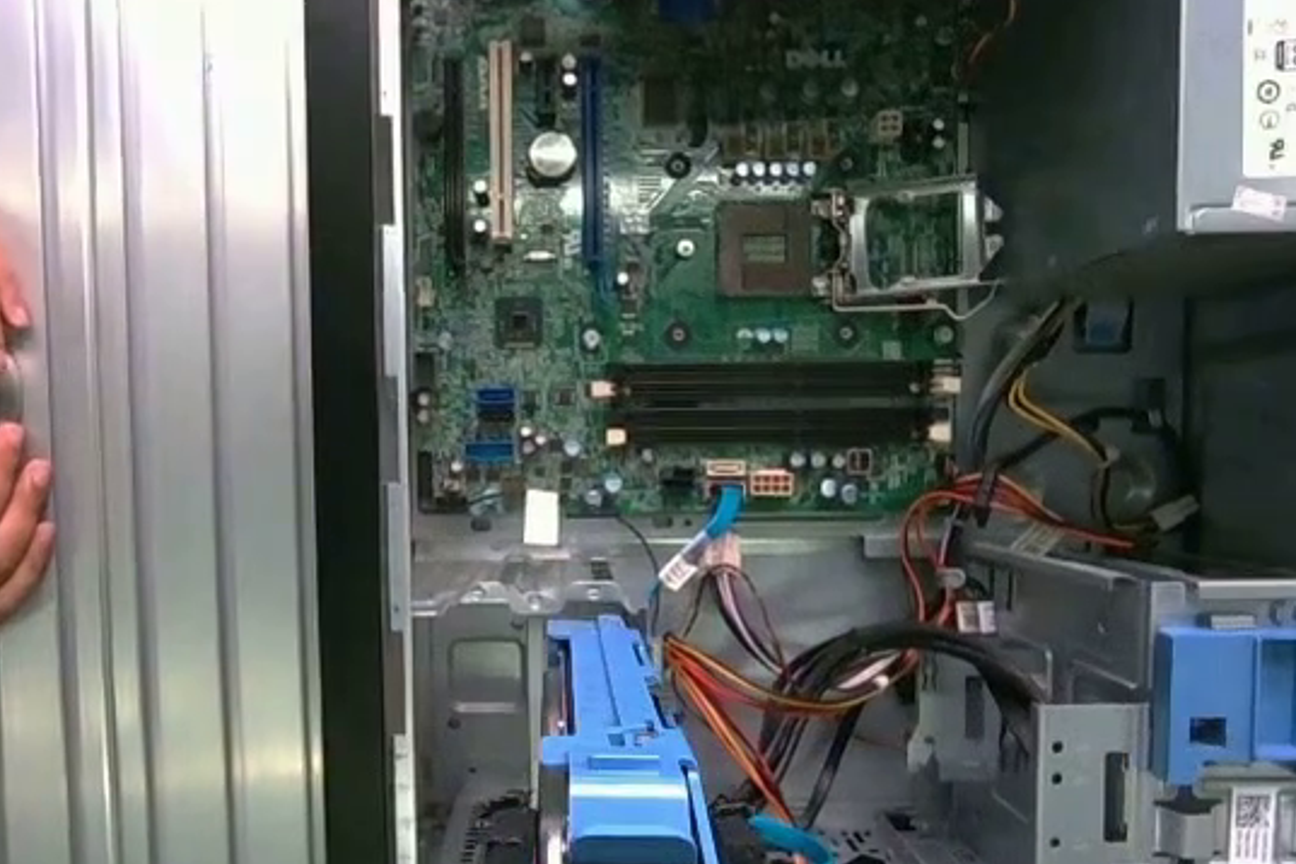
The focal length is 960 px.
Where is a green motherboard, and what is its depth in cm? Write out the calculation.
Position in the image: (689, 223)
Opposite edges: (686, 22), (686, 512)
Size in pixels = 512 - 22 = 490 px
Real size ≈ 21.8 cm
Depth = focal length × real size / size in pixels = 960 × 21.8 / 490 = 42.7 cm
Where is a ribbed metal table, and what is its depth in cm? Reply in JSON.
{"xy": [136, 633], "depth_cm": 45.9}
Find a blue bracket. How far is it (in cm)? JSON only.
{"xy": [1232, 705], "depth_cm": 27.8}
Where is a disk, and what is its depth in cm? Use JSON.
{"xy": [628, 860], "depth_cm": 12.7}
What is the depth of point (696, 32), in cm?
42.1
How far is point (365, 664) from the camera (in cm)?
28.2
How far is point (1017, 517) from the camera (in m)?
0.393
